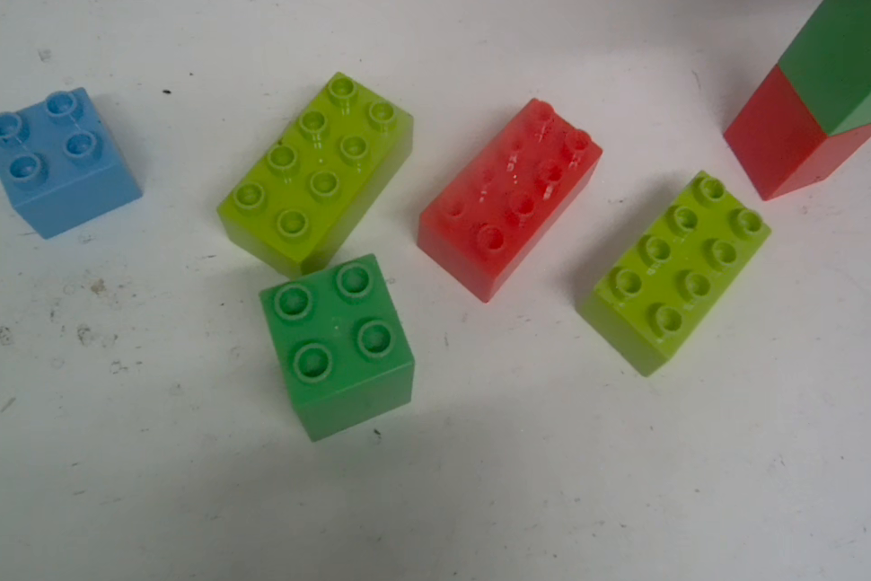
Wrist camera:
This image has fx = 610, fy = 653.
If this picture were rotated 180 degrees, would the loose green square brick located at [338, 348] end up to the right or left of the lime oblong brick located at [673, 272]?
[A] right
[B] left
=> [A]
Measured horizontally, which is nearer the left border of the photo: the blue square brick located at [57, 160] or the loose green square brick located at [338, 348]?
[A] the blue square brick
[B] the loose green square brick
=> [A]
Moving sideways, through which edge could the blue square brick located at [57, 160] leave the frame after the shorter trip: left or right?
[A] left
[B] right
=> [A]
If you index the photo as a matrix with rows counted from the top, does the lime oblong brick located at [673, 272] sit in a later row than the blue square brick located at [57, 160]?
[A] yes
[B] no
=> [A]
